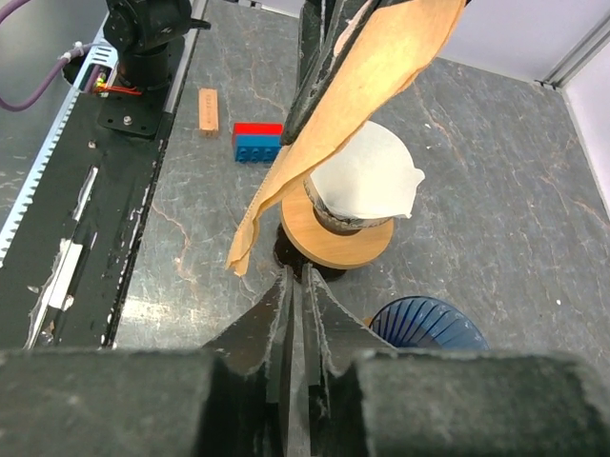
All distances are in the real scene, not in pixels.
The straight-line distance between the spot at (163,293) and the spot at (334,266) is 18.4 cm.
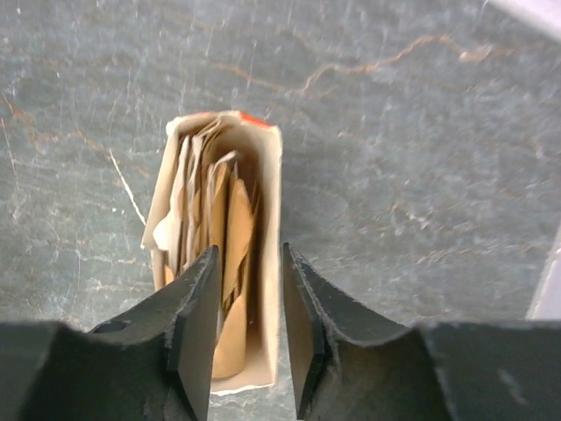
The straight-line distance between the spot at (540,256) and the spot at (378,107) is 20.7 cm.
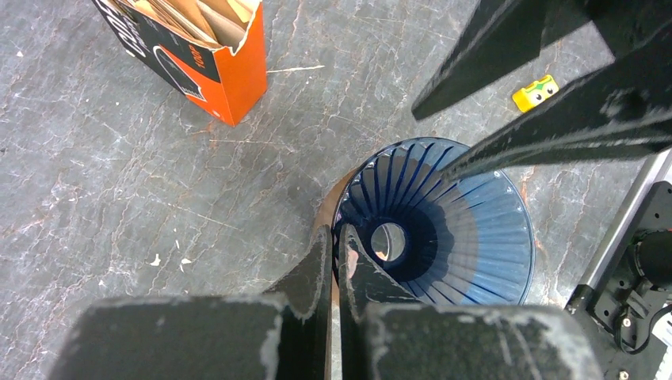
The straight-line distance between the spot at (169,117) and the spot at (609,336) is 51.1 cm.
